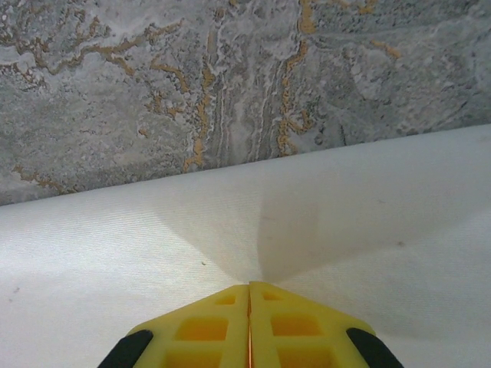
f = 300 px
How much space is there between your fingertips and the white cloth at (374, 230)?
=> 0.042 m
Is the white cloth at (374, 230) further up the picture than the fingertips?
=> yes
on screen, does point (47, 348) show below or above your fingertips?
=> below
